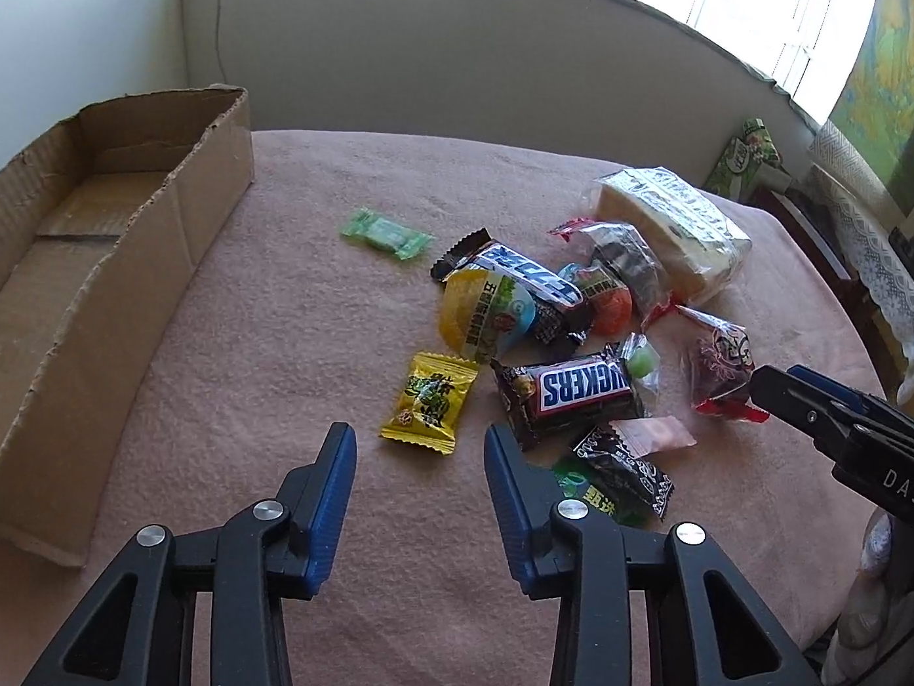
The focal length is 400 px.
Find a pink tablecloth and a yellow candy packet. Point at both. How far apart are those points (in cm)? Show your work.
Pink tablecloth: pixel (271, 314), depth ≈ 17.7 cm
Yellow candy packet: pixel (430, 396), depth ≈ 15.5 cm
Offset in the image plane ≈ 7.9 cm
Depth offset = 17.7 - 15.5 = 2.2 cm
Straight-line distance = √(offset in the image plane² + depth offset²) = √(7.9² + 2.2²) = 8.2 cm
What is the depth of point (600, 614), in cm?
4.8
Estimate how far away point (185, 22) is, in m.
0.432
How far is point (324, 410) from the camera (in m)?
0.152
